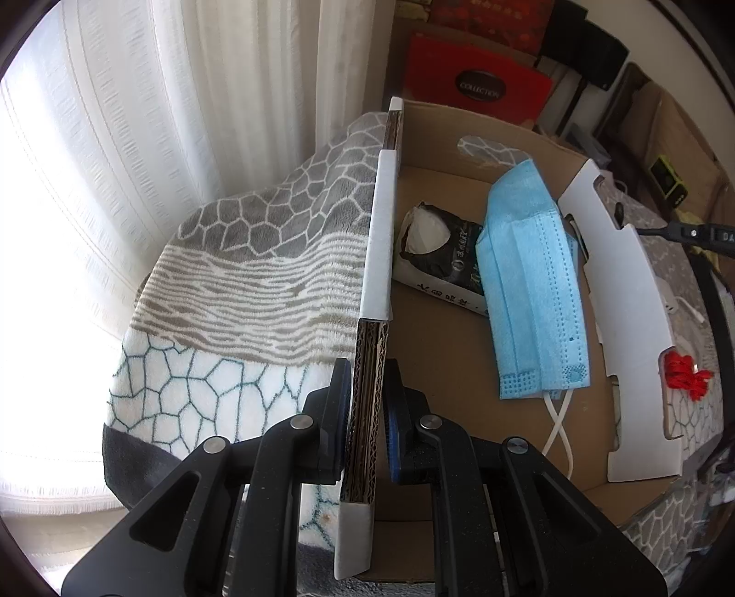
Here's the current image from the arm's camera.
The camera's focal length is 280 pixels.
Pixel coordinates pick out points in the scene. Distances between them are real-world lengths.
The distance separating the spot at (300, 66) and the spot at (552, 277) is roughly 28.7 cm.
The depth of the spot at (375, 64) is 34.3 cm.
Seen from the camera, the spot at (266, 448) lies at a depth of 6.4 cm.
